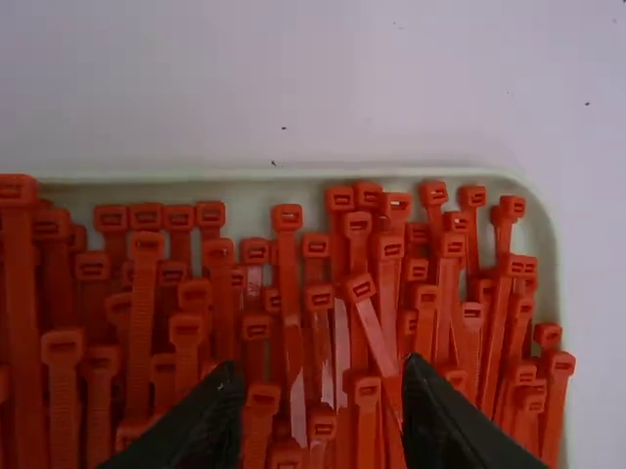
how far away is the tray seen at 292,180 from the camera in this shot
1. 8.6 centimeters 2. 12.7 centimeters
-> 2. 12.7 centimeters
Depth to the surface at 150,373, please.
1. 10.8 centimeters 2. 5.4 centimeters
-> 1. 10.8 centimeters
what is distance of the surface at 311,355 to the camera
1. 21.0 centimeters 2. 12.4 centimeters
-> 2. 12.4 centimeters
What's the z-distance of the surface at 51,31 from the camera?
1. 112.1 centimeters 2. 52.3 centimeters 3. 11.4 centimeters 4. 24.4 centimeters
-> 3. 11.4 centimeters
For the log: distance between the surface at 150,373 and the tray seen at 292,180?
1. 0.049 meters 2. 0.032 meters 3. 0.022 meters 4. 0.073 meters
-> 4. 0.073 meters
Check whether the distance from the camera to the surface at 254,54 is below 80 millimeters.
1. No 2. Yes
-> 1. No
